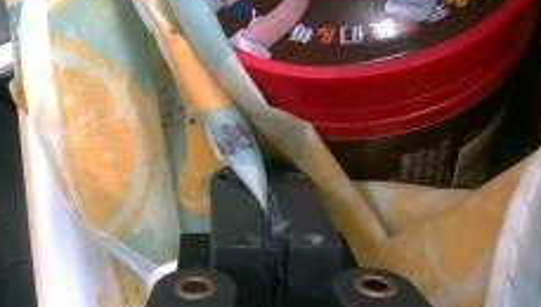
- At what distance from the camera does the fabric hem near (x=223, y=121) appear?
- It's roughly 8.2 centimeters from the lens.
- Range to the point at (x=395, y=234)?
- Roughly 9.0 centimeters from the viewpoint.
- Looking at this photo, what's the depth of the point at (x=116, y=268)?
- 12.3 centimeters.
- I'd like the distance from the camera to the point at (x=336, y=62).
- Estimated at 8.1 centimeters.
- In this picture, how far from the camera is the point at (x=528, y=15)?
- The depth is 8.6 centimeters.
